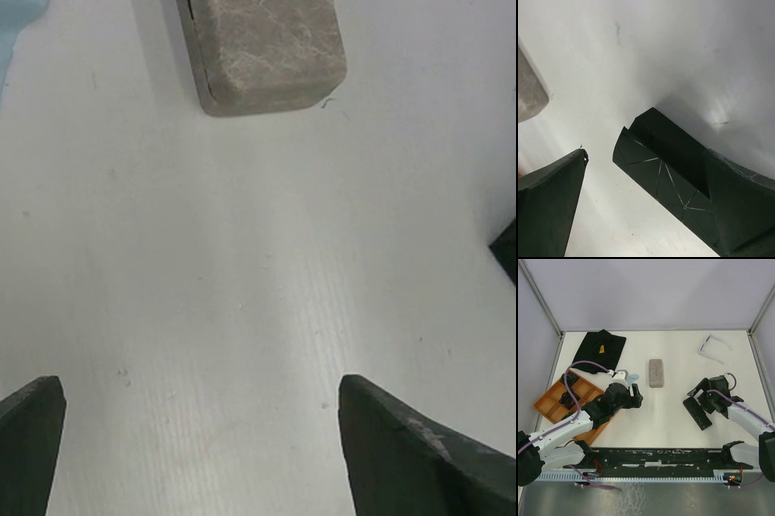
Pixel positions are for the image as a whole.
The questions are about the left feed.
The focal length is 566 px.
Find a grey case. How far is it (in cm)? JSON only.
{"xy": [263, 33], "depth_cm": 25.0}
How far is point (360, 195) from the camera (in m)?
0.30
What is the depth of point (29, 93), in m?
0.25
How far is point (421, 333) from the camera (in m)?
0.31
